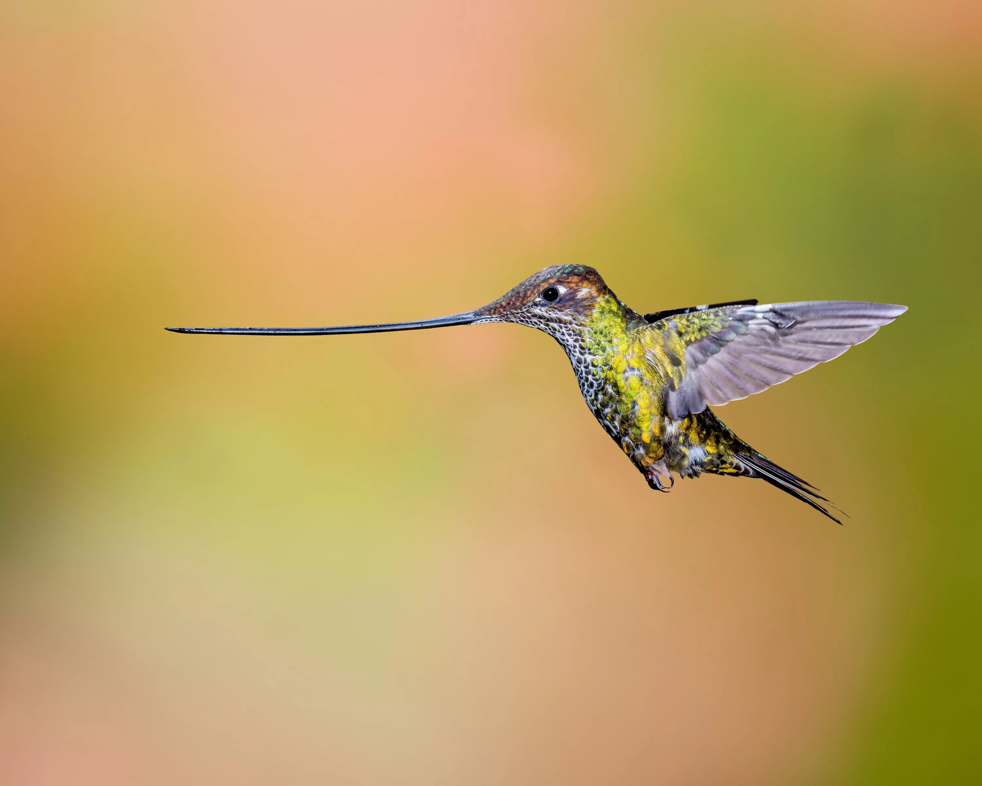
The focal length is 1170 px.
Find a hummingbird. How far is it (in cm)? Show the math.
Location: (661, 364)
Endpoints: (172, 329), (902, 311)
Apparent span = √((902 − 172)² + (329 − 311)²) = 730 px
Real span ≈ 22.0 cm
Distance from the camera = focal length × real span ÷ apparent span = 1170 × 22.0 ÷ 730 = 35.3 cm
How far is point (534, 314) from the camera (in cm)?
34.0
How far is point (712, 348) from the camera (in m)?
0.355
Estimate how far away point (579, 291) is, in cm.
34.4
